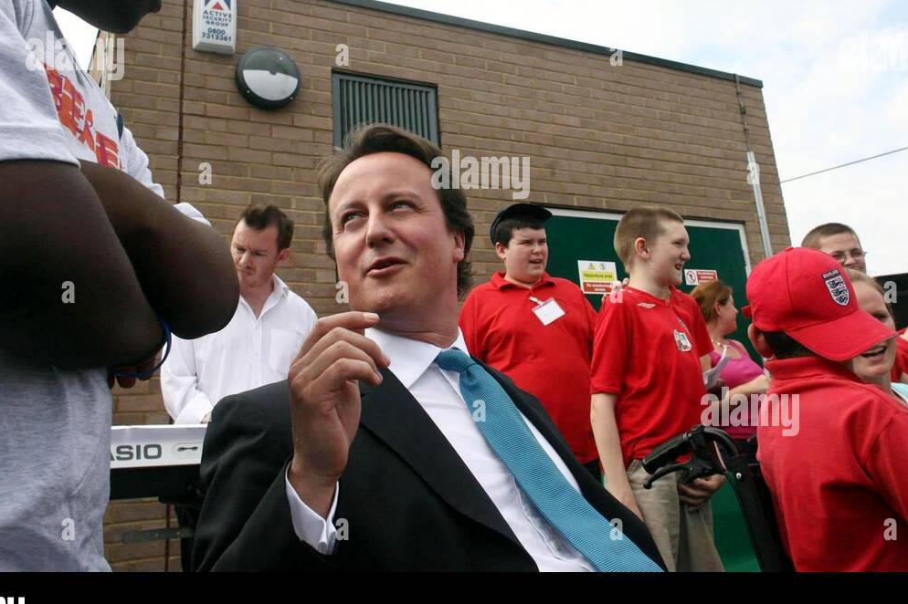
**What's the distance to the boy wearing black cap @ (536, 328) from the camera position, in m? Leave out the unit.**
2.73

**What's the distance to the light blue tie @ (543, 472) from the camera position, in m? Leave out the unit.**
1.35

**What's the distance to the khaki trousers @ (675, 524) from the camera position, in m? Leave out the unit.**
2.34

